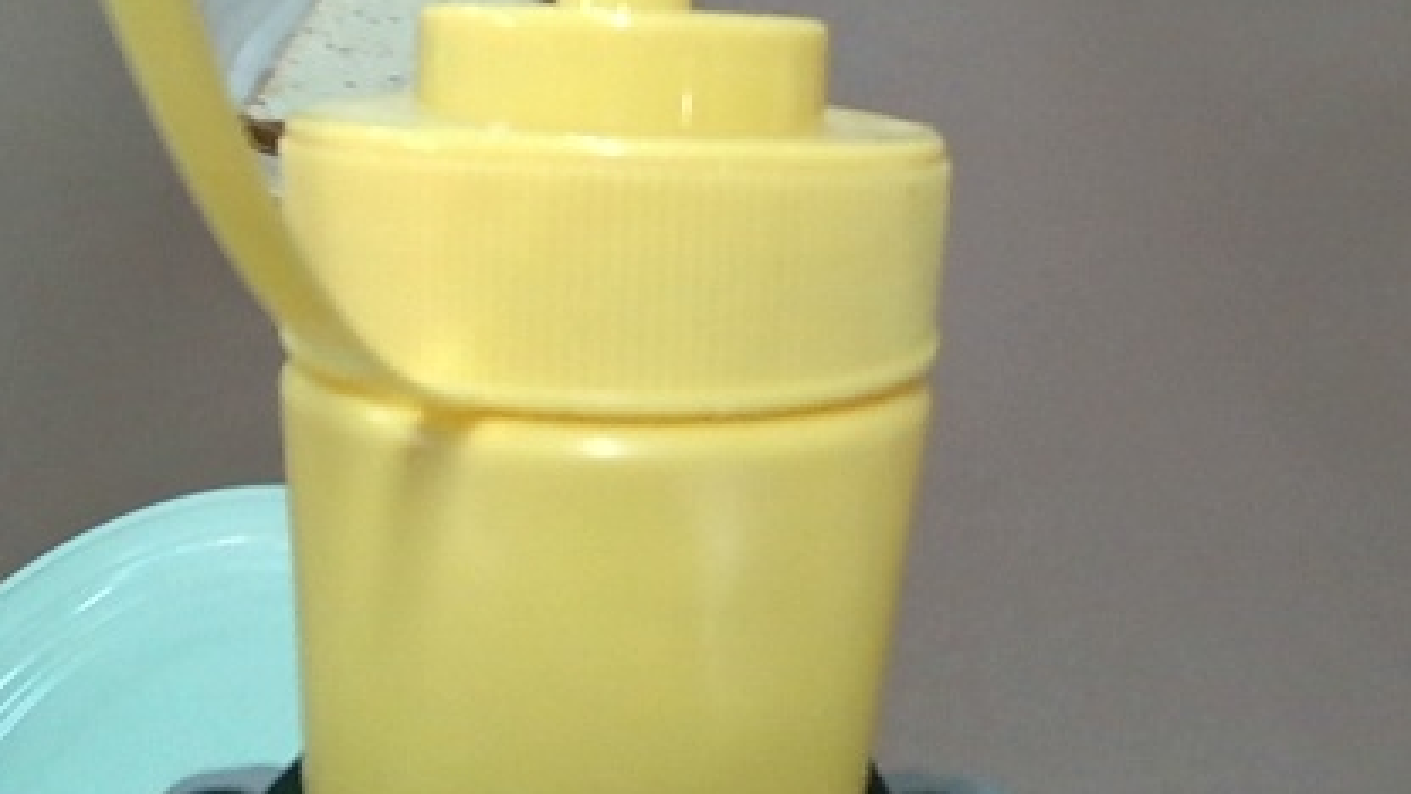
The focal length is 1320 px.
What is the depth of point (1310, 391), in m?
0.382
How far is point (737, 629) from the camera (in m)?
0.094
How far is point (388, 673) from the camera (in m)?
0.097
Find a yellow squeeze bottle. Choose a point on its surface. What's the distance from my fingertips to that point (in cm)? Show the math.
Where the fingertips would meet: at (613, 714), depth ≈ 16.4 cm
Yellow squeeze bottle: at (598, 537), depth ≈ 8.9 cm
Forward = object depth - fingertip depth = 8.9 - 16.4 = -7.5 cm
Right of the fingertips ≈ 0.4 cm
Down from the fingertips ≈ -3.9 cm
Straight-line distance = √(forward² + right² + down²) = √((-7.5)² + 0.4² + (-3.9)²) = 8.5 cm
